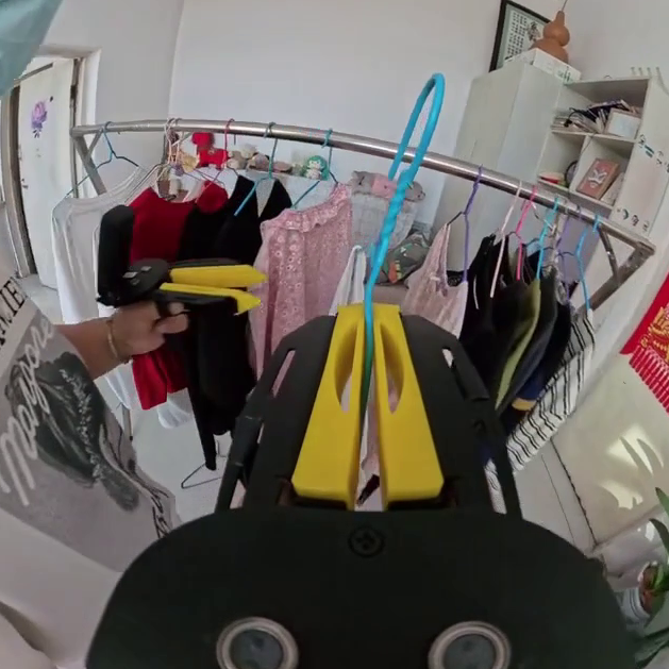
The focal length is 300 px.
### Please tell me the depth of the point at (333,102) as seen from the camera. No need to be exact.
1.9m

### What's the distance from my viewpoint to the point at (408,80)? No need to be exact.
1.7m

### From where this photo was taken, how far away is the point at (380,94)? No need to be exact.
1.9m

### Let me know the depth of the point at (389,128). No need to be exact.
2.0m

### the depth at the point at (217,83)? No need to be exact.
1.9m

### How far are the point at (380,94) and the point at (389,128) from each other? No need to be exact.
0.3m

